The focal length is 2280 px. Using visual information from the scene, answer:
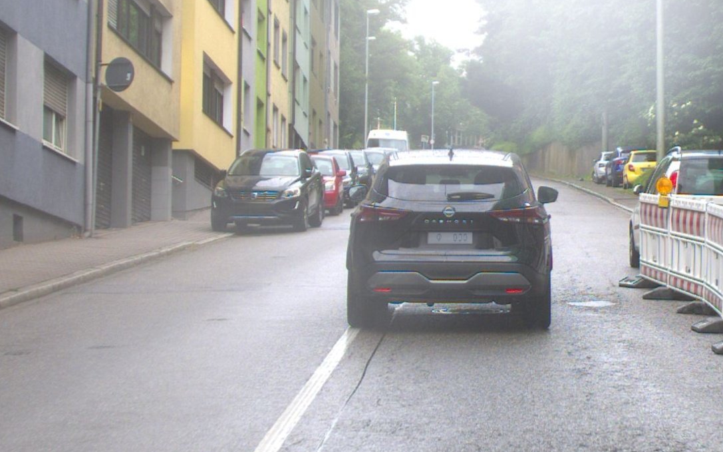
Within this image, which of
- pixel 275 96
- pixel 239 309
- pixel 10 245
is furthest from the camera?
pixel 275 96

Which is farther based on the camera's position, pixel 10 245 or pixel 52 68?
pixel 52 68

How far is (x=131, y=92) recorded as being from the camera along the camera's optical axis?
42.8m

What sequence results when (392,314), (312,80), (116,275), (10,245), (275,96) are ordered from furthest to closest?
1. (312,80)
2. (275,96)
3. (10,245)
4. (116,275)
5. (392,314)

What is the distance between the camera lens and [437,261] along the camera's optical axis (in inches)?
761

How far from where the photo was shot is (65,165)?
36.0 metres

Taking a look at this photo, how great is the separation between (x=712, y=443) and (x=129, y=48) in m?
30.5

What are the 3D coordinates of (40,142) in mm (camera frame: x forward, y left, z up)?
(33939, 4733, 1229)

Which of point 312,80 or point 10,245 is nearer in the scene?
point 10,245

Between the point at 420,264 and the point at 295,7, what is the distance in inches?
2169

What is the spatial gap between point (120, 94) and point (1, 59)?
35.4 ft

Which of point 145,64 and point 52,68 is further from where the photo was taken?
point 145,64

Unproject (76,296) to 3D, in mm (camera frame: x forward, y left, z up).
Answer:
(25603, 3169, -782)

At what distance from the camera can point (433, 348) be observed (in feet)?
62.7

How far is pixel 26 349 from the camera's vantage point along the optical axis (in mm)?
18514

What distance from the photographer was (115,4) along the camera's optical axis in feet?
131

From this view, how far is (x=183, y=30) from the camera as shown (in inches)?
1952

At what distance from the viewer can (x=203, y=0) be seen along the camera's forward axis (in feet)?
173

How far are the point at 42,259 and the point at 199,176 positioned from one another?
22.6m

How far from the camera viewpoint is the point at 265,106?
65.5m

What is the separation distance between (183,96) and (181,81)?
39cm

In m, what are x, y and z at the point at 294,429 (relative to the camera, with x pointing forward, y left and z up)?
(13.10, 0.38, -1.15)

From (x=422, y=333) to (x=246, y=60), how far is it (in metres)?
39.8
